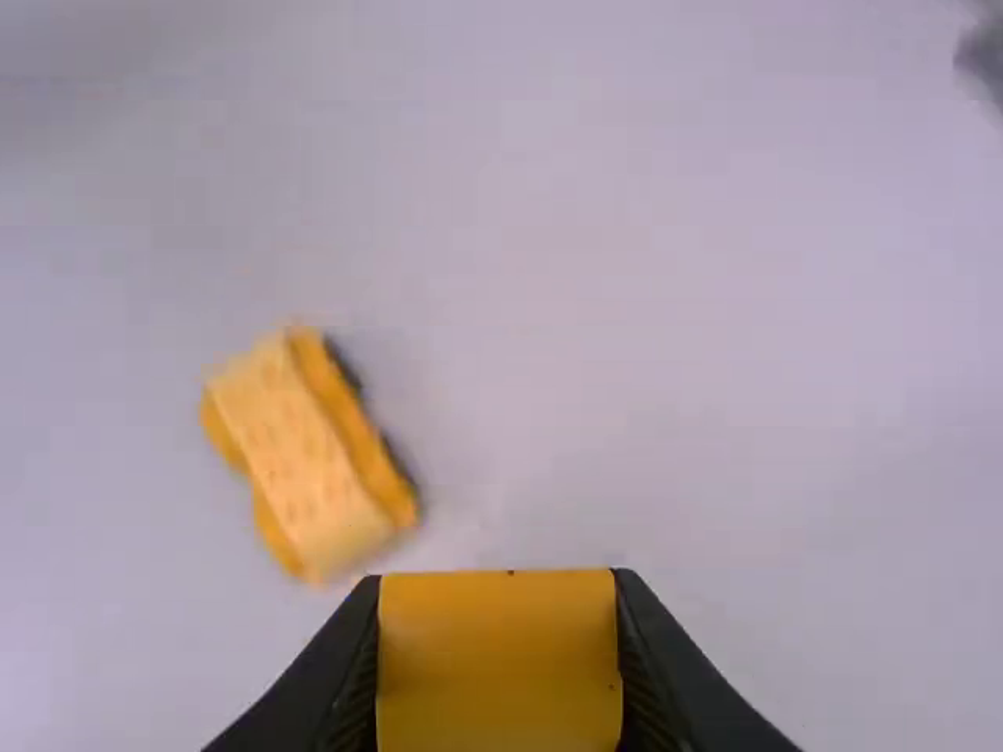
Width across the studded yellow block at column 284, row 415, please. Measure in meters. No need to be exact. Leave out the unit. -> 0.05
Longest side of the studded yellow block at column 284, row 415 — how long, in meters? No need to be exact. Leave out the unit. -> 0.09
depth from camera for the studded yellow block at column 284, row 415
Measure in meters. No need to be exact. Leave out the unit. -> 0.23
